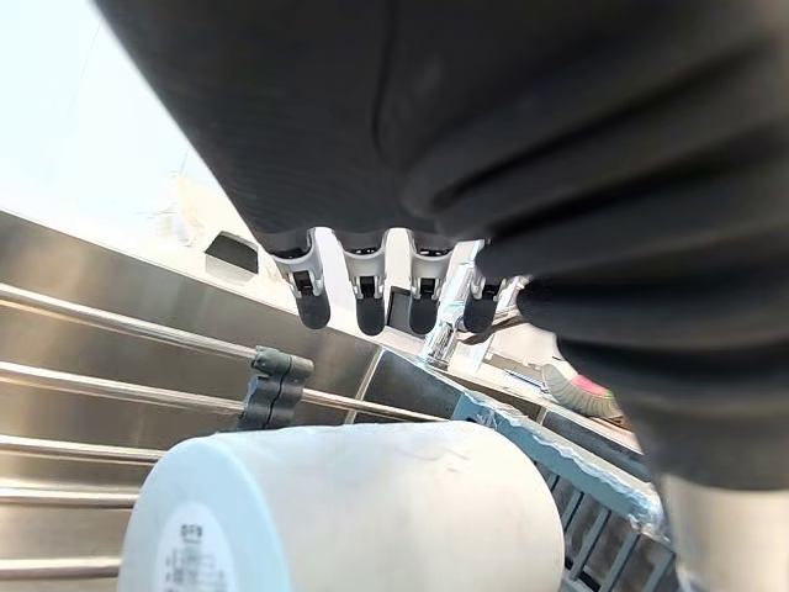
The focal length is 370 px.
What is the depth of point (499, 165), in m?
0.063
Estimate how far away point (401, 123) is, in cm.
6.4
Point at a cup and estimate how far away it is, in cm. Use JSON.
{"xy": [356, 505], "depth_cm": 9.9}
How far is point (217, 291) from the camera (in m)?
0.336
